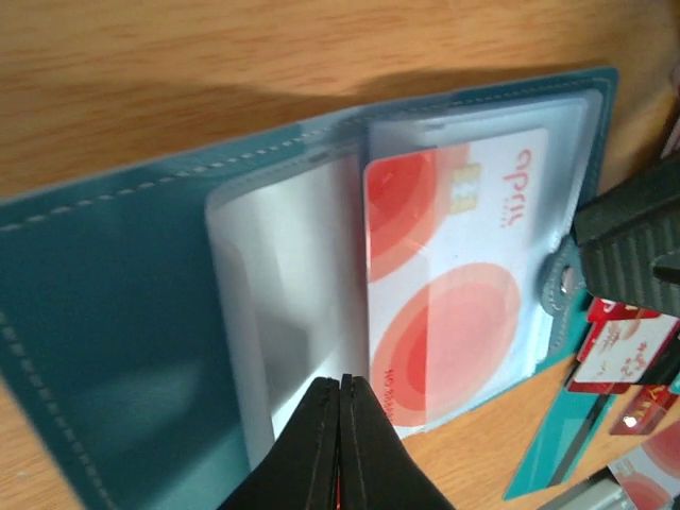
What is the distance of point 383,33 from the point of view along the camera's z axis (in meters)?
0.088

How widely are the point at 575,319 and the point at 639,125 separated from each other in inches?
2.94

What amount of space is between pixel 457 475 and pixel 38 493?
154mm

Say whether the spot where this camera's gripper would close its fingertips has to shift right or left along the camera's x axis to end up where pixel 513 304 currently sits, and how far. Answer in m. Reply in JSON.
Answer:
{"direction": "right", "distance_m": 0.052}

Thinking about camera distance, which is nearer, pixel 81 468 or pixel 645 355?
pixel 81 468

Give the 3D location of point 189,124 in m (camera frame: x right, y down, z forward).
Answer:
(-0.029, -0.025, 0.081)

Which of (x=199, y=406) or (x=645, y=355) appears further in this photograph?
(x=645, y=355)

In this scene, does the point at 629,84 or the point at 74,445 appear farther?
the point at 629,84

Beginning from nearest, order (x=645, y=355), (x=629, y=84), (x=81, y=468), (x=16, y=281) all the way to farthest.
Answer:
(x=16, y=281)
(x=81, y=468)
(x=629, y=84)
(x=645, y=355)

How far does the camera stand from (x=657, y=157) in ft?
0.476

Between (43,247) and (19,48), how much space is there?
0.111 feet

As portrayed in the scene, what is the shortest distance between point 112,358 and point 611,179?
0.519ft

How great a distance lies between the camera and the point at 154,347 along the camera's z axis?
94 millimetres

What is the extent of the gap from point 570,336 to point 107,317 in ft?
0.548

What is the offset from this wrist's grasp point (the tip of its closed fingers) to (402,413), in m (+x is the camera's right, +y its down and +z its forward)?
(0.018, 0.012, 0.023)

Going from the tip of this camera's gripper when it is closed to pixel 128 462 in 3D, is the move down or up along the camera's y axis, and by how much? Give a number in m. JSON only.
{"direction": "down", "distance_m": 0.019}

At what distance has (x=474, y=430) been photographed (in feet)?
0.561

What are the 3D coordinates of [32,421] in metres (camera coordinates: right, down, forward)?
(-0.067, 0.037, 0.090)

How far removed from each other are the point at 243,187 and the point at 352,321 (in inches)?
1.77

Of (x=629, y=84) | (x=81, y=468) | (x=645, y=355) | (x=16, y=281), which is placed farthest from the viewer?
(x=645, y=355)

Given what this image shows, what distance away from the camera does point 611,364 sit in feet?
0.613

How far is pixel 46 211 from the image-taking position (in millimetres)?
76

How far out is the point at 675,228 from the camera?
0.094m

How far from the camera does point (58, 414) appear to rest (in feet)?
0.300

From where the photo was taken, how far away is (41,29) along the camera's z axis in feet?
0.217

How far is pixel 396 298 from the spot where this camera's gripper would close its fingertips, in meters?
0.027

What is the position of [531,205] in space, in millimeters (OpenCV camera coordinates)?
(52, -12, 111)
